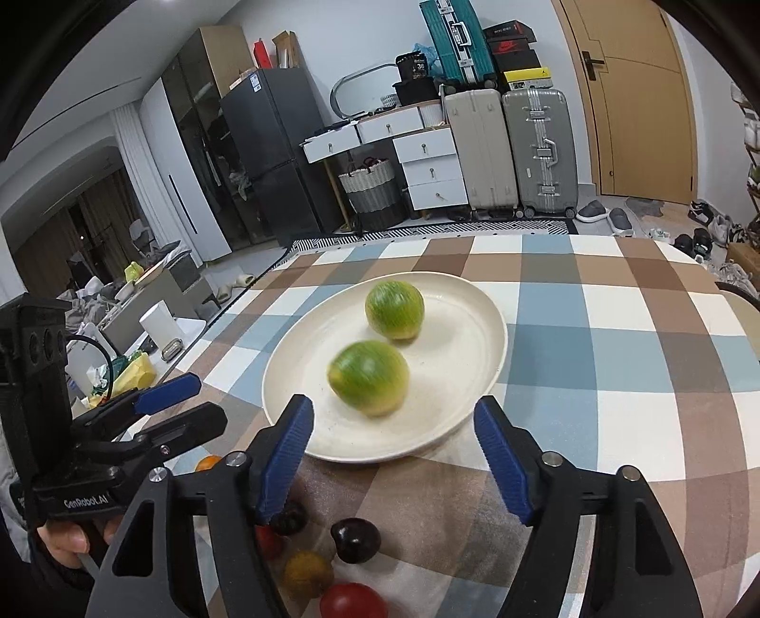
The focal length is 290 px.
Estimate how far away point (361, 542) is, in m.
0.124
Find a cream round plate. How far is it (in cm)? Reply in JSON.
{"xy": [455, 359], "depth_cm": 23.4}
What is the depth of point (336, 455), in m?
0.184
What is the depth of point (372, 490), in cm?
16.9
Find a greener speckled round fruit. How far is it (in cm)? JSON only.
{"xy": [394, 305], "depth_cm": 24.4}
